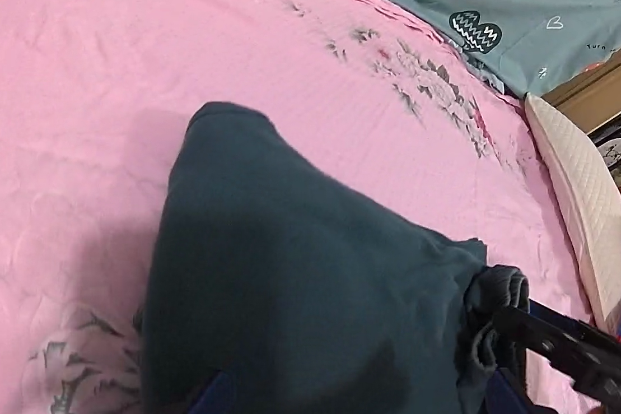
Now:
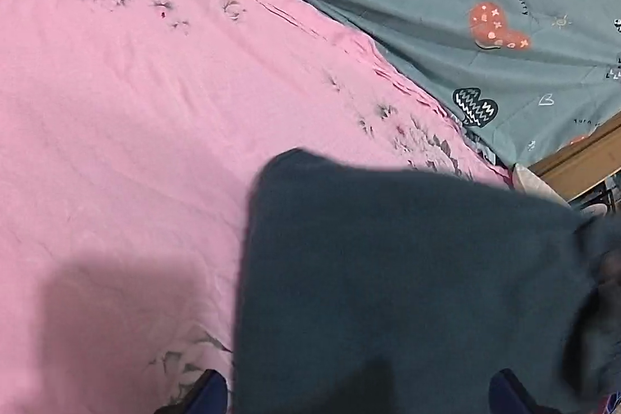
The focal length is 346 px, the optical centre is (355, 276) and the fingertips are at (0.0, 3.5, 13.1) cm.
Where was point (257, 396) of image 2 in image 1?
[163, 397]
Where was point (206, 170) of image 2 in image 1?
[113, 120]
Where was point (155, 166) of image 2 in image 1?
[53, 127]
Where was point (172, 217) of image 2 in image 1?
[65, 180]
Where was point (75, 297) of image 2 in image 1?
out of view
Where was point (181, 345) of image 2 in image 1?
[64, 333]
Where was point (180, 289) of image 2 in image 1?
[65, 264]
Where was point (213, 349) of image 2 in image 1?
[100, 335]
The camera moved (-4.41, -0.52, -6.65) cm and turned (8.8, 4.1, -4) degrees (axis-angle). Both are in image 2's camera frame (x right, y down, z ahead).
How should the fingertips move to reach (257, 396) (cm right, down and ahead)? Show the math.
Same point in image 1: (163, 397)
Lens distortion: too large to triangulate
Depth ~ 16.5 cm
Right of the camera ~ -5.0 cm
Down from the camera ~ 6.2 cm
From the fingertips = (right, down, depth) - fingertips = (-5.0, 6.2, 16.5) - (0.0, 3.5, 13.1) = (-5.0, 2.7, 3.4) cm
Would the fingertips close on that exact spot? no
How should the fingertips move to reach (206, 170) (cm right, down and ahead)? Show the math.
Same point in image 1: (113, 120)
Lens distortion: too large to triangulate
Depth ~ 22.2 cm
Right of the camera ~ -10.6 cm
Down from the camera ~ -7.5 cm
From the fingertips = (right, down, depth) - fingertips = (-10.6, -7.5, 22.2) - (0.0, 3.5, 13.1) = (-10.6, -11.0, 9.1) cm
Would the fingertips close on that exact spot? no
